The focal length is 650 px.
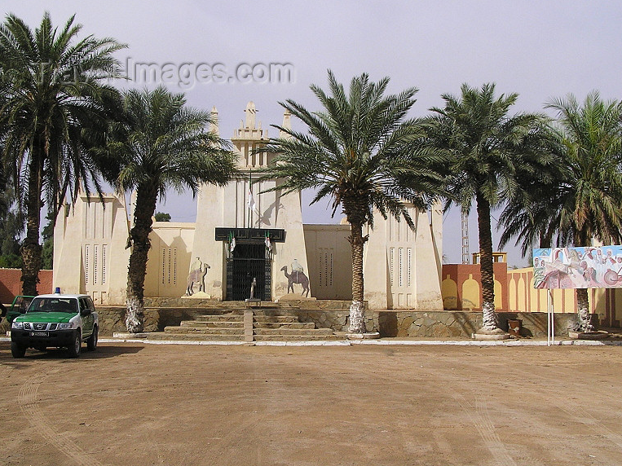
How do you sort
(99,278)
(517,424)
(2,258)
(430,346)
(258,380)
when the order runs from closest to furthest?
(517,424) < (258,380) < (430,346) < (99,278) < (2,258)

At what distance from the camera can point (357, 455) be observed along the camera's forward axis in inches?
297

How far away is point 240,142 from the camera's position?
31.8 metres

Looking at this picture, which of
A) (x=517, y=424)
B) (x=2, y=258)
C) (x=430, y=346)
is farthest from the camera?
(x=2, y=258)

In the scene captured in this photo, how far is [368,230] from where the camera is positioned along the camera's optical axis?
31.6 metres

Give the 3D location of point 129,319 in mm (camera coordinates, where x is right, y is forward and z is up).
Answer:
(-6472, 23148, -3090)

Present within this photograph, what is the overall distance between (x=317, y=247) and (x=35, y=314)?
728 inches

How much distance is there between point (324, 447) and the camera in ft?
25.9

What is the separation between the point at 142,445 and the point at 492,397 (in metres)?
6.54

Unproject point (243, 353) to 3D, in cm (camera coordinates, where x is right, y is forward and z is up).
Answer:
(-193, 1857, -345)

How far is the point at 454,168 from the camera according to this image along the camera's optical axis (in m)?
22.7

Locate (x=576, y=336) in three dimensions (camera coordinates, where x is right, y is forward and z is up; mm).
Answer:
(9868, 24220, -3829)

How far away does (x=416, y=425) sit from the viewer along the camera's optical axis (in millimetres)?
9205

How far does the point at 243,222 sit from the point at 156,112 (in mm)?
9699

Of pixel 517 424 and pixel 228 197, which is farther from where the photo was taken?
pixel 228 197

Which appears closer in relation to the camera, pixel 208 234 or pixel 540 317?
pixel 540 317

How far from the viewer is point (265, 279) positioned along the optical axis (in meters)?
31.1

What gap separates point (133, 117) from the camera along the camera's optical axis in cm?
2272

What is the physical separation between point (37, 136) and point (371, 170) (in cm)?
1123

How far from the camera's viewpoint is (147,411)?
9.99 meters

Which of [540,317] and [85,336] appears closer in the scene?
[85,336]

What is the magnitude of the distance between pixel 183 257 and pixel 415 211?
11.8 meters

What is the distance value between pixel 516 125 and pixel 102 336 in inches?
652
